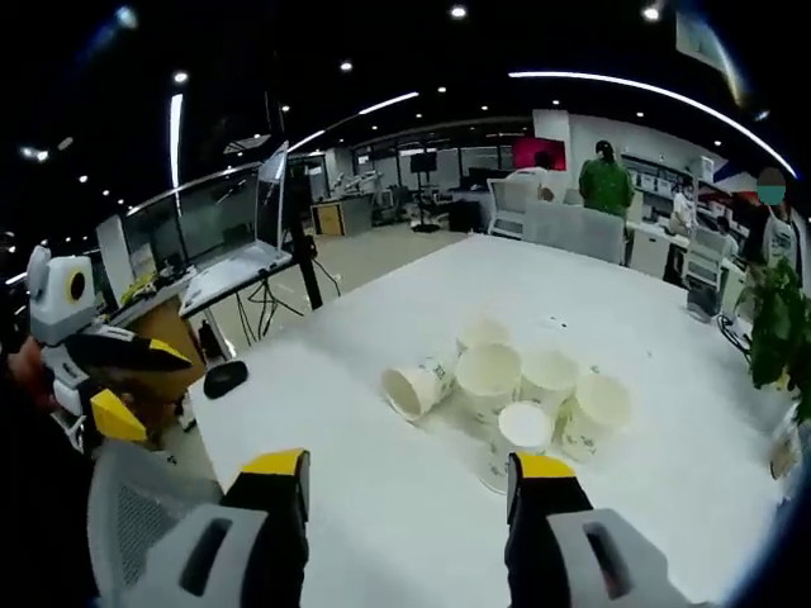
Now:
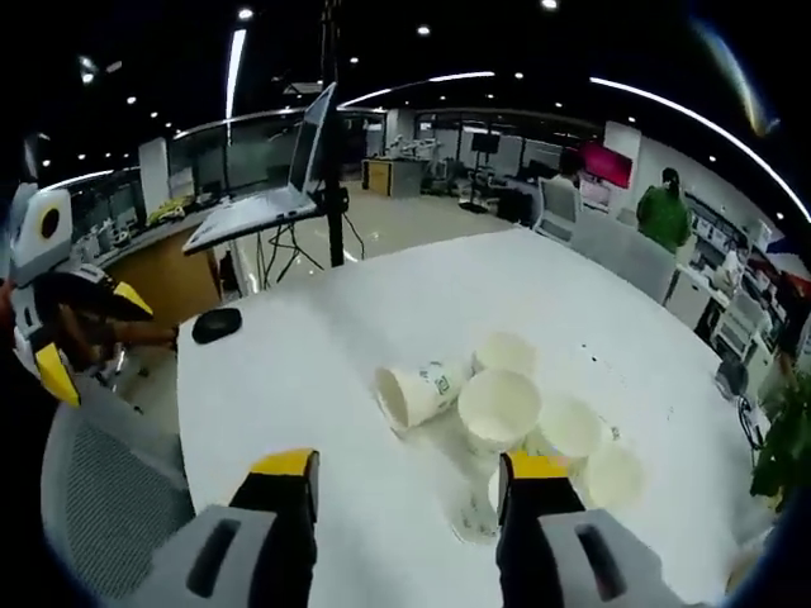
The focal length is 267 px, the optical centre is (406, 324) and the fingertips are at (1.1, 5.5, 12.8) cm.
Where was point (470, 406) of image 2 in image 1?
[465, 377]
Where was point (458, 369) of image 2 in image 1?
[448, 358]
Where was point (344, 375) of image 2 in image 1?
[353, 390]
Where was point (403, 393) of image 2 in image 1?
[411, 385]
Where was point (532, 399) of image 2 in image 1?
[513, 359]
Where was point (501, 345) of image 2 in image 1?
[477, 327]
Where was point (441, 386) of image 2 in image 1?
[438, 373]
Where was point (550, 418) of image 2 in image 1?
[532, 369]
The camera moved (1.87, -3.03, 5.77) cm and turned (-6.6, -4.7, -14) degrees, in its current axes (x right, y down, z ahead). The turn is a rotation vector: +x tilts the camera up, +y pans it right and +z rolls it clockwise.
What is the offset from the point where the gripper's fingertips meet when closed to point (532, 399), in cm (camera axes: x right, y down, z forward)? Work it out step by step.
In image 1: (513, 359)
Lens distortion: too large to triangulate
Depth ~ 21.3 cm
Right of the camera ~ 11.3 cm
Down from the camera ~ 6.7 cm
Offset = (right, down, depth) - fingertips = (11.3, 6.7, 21.3) - (1.1, 5.5, 12.8) = (10.2, 1.2, 8.5) cm
Would the fingertips close on that exact spot? no
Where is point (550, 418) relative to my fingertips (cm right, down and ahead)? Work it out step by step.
In image 1: (532, 369)
Lens distortion: too large to triangulate
Depth ~ 20.2 cm
Right of the camera ~ 12.8 cm
Down from the camera ~ 8.4 cm
Offset = (right, down, depth) - fingertips = (12.8, 8.4, 20.2) - (1.1, 5.5, 12.8) = (11.7, 2.9, 7.4) cm
Would the fingertips close on that exact spot? no
